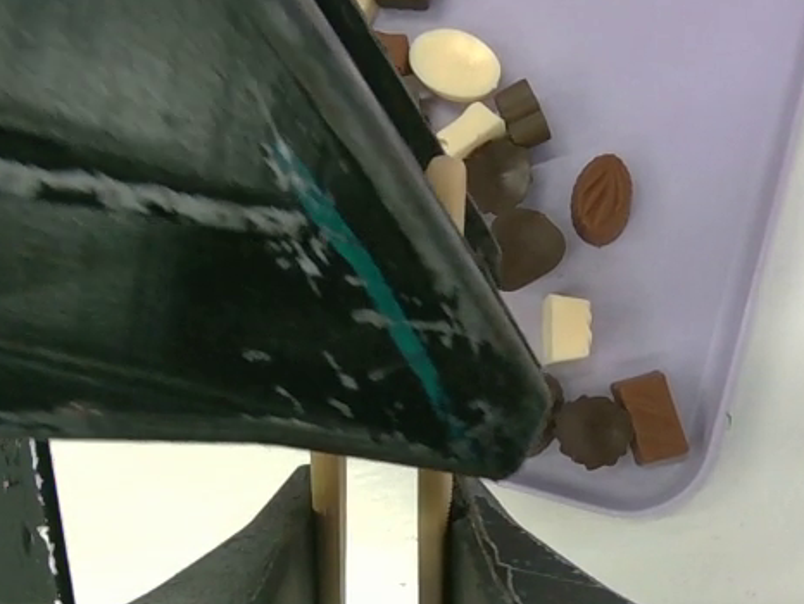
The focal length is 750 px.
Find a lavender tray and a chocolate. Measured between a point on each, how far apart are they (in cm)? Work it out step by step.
Lavender tray: at (661, 62), depth ~ 31.0 cm
Chocolate: at (596, 430), depth ~ 29.3 cm
Difference in the image plane ~ 15.6 cm
Depth difference = 31.0 - 29.3 = 1.7 cm
Total distance = sqrt(difference in the image plane**2 + depth difference**2) = sqrt(15.6**2 + 1.7**2) = 15.7 cm
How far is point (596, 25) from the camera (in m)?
0.32
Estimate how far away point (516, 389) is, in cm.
8.0
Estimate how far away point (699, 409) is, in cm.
30.2
